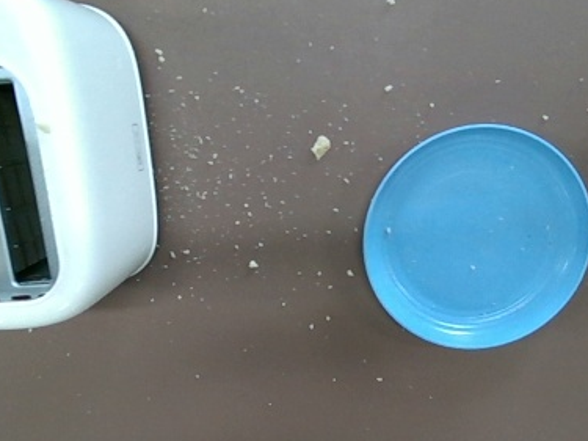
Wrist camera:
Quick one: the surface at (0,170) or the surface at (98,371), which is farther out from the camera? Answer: The surface at (98,371).
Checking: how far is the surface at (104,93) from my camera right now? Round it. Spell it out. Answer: Seventeen inches.
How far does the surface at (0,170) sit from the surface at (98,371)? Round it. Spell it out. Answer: Ten inches.
